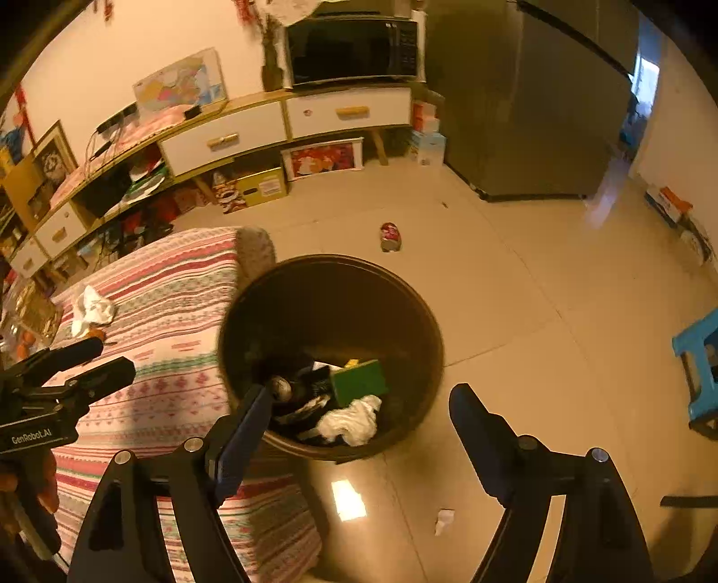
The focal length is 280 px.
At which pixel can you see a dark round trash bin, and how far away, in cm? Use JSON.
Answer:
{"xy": [418, 323], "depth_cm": 34.6}

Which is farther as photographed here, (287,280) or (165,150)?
(165,150)

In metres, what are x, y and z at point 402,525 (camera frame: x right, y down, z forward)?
(0.077, 0.389, 0.399)

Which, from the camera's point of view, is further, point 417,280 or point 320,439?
point 417,280

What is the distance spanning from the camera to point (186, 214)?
0.973 metres

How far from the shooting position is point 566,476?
0.174 feet

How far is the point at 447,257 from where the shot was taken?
2.494ft

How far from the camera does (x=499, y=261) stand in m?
0.750

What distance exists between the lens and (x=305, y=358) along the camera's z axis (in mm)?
522

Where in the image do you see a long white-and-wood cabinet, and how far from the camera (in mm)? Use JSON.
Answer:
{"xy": [278, 130], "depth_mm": 801}

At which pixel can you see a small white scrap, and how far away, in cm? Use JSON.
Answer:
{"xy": [444, 520], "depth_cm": 39.8}

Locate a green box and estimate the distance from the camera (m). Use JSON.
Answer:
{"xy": [361, 381], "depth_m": 0.457}

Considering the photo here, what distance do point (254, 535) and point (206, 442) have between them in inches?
7.80

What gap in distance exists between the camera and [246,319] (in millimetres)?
318

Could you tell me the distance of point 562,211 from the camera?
0.931 m

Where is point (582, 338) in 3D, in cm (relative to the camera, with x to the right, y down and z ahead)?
(62.3, 6.5, 59.3)

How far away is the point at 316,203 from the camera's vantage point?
3.036 ft

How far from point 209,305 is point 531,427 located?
0.640 m

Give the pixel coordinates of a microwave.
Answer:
[350, 50]

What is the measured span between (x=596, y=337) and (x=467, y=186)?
0.758m

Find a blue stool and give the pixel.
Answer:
(700, 368)

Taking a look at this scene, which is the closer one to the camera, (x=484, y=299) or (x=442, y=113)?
(x=484, y=299)

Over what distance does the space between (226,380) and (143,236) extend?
102.2 centimetres
